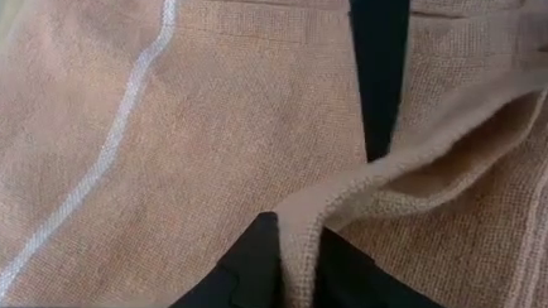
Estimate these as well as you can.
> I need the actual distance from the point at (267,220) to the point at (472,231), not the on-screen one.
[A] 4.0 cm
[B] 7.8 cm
B
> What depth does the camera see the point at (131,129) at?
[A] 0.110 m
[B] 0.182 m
B
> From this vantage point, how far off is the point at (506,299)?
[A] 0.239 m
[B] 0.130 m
B
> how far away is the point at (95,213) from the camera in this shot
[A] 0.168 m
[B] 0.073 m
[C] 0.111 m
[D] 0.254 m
A
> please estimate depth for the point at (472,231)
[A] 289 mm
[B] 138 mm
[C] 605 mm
B
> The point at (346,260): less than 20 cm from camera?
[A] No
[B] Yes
B
